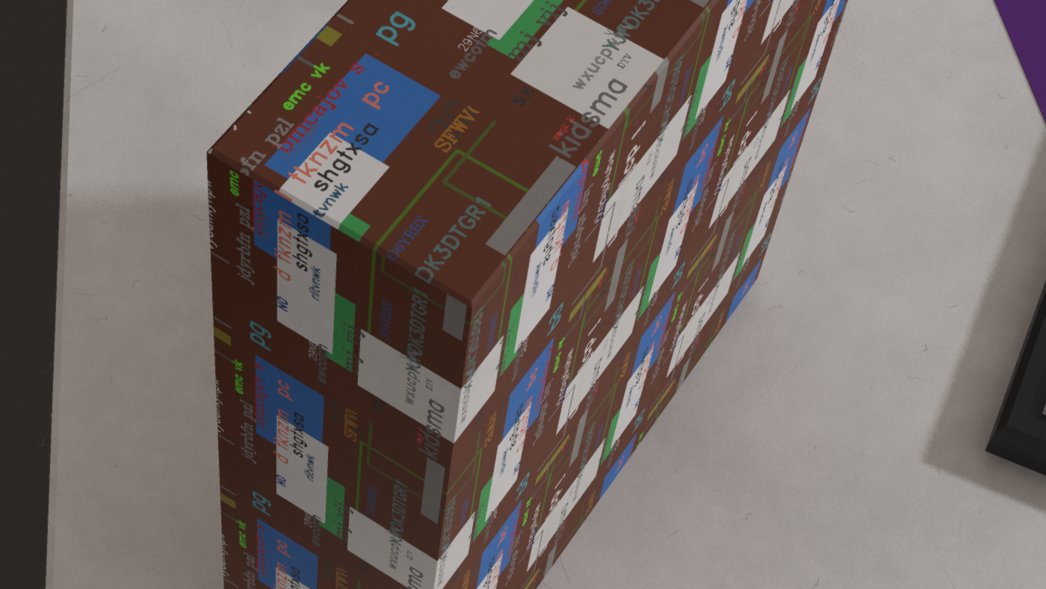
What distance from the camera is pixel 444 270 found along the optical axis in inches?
14.41

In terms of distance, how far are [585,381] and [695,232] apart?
0.047 m

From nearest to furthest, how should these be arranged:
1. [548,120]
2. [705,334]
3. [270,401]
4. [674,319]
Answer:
[548,120] < [270,401] < [674,319] < [705,334]

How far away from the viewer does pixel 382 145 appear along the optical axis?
1.242 ft

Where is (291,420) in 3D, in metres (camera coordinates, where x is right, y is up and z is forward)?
(-0.044, -0.024, 0.431)

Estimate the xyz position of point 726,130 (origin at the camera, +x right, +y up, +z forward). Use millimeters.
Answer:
(43, 34, 471)

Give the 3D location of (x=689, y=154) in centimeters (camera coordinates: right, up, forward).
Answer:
(3.3, 2.8, 45.1)

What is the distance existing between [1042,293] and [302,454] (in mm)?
255

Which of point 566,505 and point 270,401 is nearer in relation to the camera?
point 270,401

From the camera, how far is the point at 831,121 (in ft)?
2.126

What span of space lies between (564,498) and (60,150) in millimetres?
959

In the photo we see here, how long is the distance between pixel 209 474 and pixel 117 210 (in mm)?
85

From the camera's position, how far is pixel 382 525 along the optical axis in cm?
44.2

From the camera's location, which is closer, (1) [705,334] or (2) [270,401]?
(2) [270,401]

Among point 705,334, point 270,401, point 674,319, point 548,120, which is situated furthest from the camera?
point 705,334

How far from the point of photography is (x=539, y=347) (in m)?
0.422

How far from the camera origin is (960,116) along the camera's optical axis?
25.74 inches

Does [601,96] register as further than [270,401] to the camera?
No

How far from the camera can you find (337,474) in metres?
0.437

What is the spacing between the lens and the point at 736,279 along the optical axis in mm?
584

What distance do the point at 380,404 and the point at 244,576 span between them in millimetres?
112

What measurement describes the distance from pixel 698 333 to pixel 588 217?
0.178 meters

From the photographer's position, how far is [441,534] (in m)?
0.430
